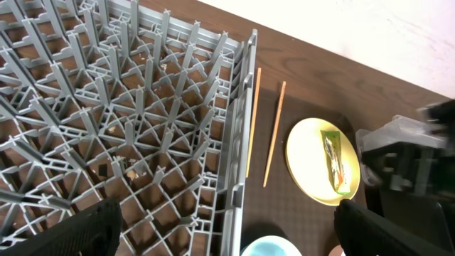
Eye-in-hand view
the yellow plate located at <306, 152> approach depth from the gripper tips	34.4 cm
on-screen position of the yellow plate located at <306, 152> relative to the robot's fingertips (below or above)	above
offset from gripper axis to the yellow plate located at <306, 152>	16.2 cm right / 18.8 cm down
